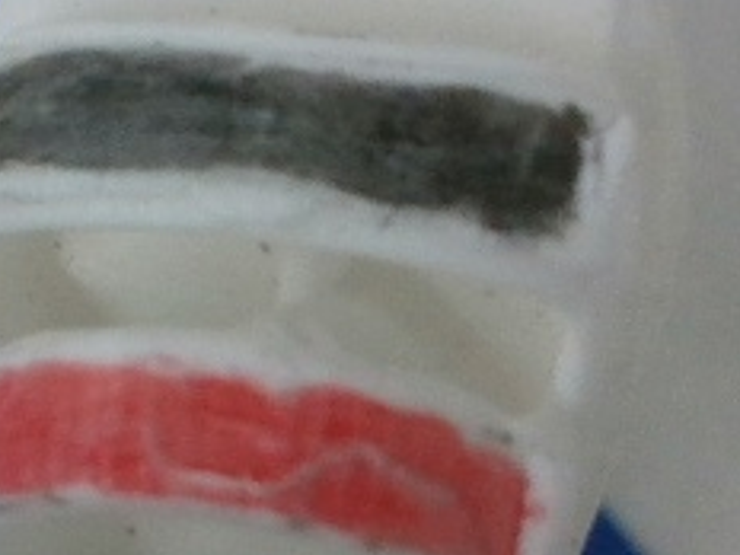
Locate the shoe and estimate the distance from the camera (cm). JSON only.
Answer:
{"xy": [279, 336], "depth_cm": 9.0}

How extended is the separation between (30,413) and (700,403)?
0.375 feet

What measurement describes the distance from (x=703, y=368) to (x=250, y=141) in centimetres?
10.8

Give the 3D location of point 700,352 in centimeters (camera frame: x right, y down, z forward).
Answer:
(3.9, 0.9, 18.6)

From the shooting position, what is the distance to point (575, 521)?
0.169 m

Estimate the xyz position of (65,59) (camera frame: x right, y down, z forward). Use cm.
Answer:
(-2.0, -1.4, 9.4)

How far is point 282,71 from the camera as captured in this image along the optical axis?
0.300 feet

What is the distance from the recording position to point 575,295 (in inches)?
3.68

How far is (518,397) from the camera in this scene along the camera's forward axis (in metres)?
0.099

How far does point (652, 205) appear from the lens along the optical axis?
17.8 centimetres

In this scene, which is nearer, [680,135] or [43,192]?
[43,192]

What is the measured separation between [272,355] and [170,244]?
1.1cm

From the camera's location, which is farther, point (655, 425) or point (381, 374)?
point (655, 425)

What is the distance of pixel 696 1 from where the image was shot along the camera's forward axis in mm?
188

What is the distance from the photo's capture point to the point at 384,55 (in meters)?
0.092

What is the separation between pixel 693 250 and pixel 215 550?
0.111 m

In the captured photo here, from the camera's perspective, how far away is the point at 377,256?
0.298ft
